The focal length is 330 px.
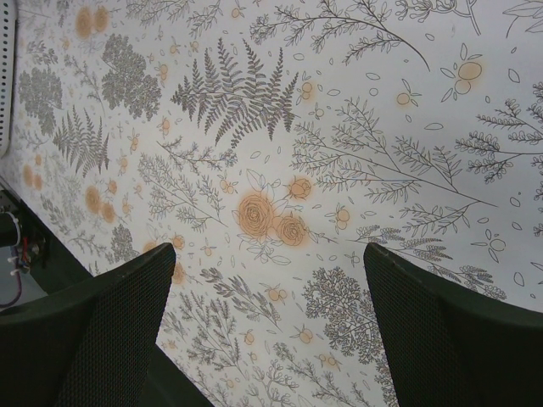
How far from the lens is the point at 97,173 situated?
462mm

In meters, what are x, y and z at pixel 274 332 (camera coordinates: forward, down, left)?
(0.323, 0.122, -0.003)

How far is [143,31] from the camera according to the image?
37.7 centimetres

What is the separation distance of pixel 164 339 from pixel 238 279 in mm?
163

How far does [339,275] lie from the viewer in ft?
0.91

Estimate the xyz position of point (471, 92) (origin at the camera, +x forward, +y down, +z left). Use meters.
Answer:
(0.212, -0.074, -0.128)

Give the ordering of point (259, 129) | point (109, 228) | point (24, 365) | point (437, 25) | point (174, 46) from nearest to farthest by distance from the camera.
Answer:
point (24, 365), point (437, 25), point (259, 129), point (174, 46), point (109, 228)

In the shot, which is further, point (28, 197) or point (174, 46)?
point (28, 197)

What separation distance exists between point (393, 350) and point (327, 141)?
0.19 meters

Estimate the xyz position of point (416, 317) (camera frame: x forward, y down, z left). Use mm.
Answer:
(96, 32, -42)

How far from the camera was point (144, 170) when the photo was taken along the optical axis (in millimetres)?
403

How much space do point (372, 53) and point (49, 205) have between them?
556mm

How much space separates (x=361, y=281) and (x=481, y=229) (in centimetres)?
9.5

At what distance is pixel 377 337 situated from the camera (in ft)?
0.87

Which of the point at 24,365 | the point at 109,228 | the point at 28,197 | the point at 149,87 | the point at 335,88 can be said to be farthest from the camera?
the point at 28,197

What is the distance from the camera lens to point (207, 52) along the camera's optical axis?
32.9cm

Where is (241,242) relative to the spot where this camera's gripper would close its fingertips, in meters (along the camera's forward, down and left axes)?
(0.183, 0.016, 0.029)

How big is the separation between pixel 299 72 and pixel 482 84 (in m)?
0.14

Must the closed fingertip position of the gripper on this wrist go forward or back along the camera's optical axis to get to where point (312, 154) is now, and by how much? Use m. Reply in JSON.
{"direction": "forward", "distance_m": 0.130}

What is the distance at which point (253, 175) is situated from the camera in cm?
31.5

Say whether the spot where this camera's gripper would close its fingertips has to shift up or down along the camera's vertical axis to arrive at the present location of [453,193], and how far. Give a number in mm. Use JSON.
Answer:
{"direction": "up", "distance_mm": 28}

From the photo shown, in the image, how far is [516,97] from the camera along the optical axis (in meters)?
0.20

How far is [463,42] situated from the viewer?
211 millimetres

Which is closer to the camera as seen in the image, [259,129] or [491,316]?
[491,316]

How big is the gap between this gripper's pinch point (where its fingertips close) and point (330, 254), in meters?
0.14

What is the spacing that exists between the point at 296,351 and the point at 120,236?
0.28 m

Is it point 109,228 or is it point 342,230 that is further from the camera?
point 109,228
